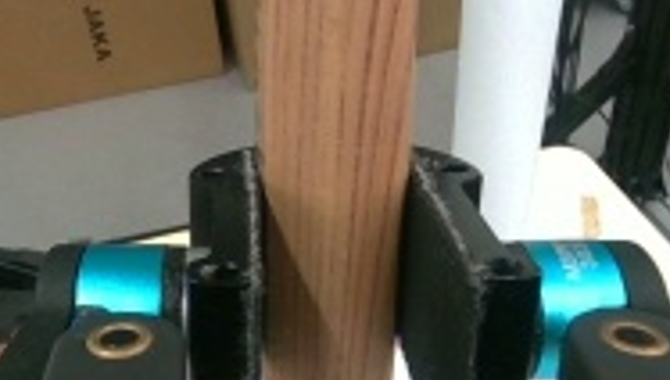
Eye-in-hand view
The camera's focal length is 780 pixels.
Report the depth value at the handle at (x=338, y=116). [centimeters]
8.6 centimeters
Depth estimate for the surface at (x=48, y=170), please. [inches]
66.1 inches
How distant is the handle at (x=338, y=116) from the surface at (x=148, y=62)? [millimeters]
1870 millimeters
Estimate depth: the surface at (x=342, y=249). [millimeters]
91 millimeters
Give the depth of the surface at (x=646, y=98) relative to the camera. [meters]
1.367 meters
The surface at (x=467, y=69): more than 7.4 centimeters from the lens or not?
yep
